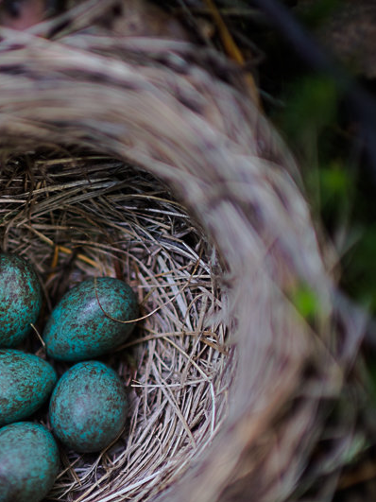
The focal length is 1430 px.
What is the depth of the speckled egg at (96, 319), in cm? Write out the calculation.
Opposite edges: (47, 321), (136, 321)
Real span ≈ 2.2 cm
Span in the image = 136 − 47 = 89 px
Distance = focal length × real span ÷ span in the image = 1430 × 2.2 ÷ 89 = 35.3 cm
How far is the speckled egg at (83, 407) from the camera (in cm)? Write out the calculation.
Opposite edges: (89, 360), (89, 453)
Real span ≈ 2.2 cm
Span in the image = 453 − 360 = 93 px
Distance = focal length × real span ÷ span in the image = 1430 × 2.2 ÷ 93 = 33.8 cm
